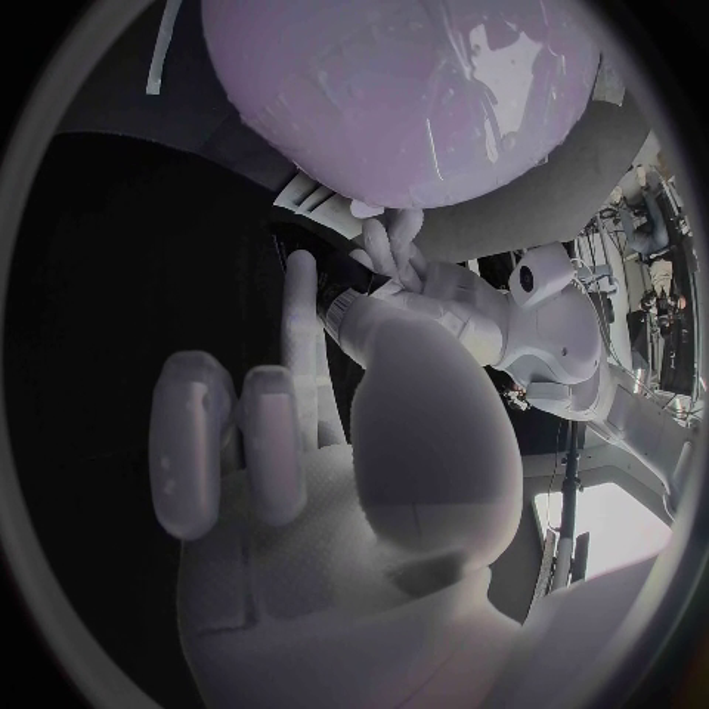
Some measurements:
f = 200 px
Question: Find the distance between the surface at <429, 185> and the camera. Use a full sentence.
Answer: The camera is separated from the surface at <429, 185> by 6.3 centimetres.

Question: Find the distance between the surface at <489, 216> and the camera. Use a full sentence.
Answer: The camera is separated from the surface at <489, 216> by 32.3 centimetres.

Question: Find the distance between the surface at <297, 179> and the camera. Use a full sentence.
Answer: The camera is separated from the surface at <297, 179> by 22.5 centimetres.

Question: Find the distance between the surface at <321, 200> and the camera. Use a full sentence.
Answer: The camera is separated from the surface at <321, 200> by 26.7 centimetres.

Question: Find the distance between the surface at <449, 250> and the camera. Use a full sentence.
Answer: The camera is separated from the surface at <449, 250> by 47.7 centimetres.

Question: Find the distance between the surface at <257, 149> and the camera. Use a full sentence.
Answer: The camera is separated from the surface at <257, 149> by 17.1 centimetres.

